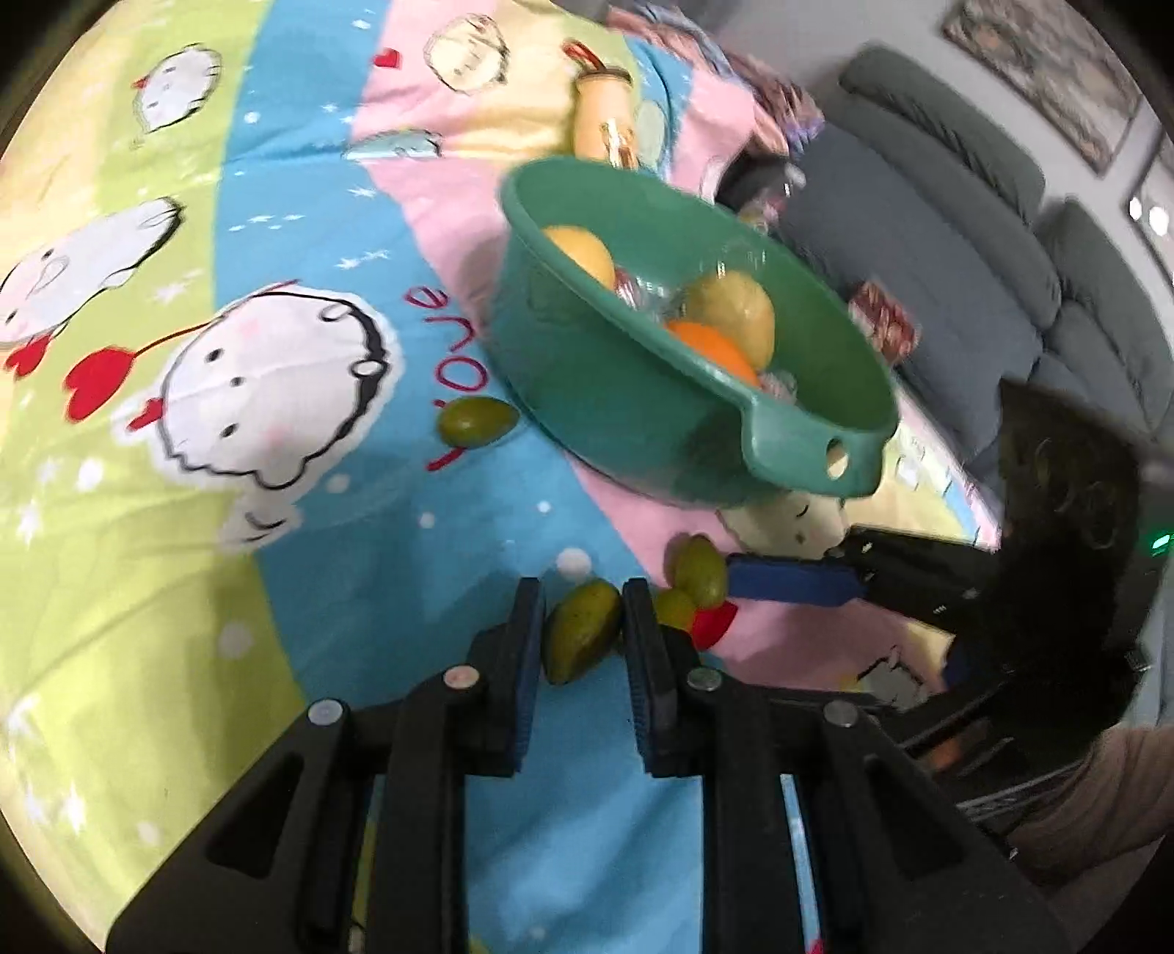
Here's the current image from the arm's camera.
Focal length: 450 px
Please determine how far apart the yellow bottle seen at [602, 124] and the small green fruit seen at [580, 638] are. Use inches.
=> Just about 19.2 in.
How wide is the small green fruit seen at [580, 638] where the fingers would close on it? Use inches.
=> 0.7 in, roughly.
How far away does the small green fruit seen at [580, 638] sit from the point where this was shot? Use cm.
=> About 10.9 cm from the camera.
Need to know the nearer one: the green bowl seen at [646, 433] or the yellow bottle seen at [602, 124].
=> That would be the green bowl.
